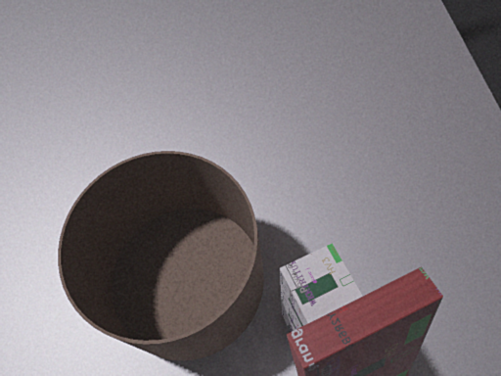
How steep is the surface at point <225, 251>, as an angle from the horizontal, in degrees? 0
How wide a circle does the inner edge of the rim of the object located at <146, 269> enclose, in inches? 6.4
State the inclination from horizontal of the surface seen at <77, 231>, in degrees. 90
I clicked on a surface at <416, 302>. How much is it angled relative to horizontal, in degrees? 11
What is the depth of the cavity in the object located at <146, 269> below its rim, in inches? 5.1
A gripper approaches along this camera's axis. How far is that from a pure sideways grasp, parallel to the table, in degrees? 65
